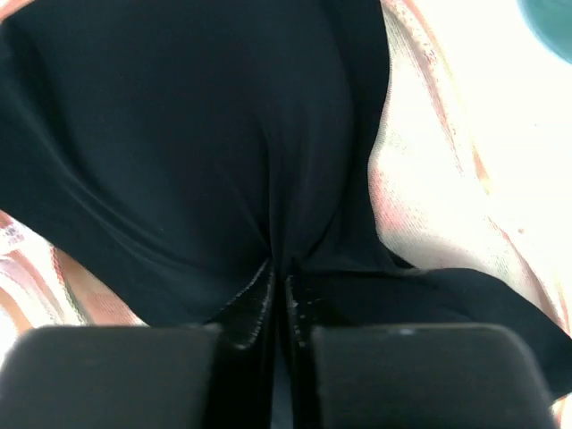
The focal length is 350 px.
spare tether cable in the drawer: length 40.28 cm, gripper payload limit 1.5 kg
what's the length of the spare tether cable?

40.28 cm

Please tell me the depth of the spot at (259, 115) as seen from the camera. (Unit: metres)

0.143

How far from the camera would you say the point at (197, 134) is, in metres?

0.143

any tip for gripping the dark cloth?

pinch a raised fold

Need depth of the spot at (102, 298) from the camera. (Unit: metres)

0.148

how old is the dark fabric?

Can't tell its age from a photo.

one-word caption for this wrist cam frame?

Fabric

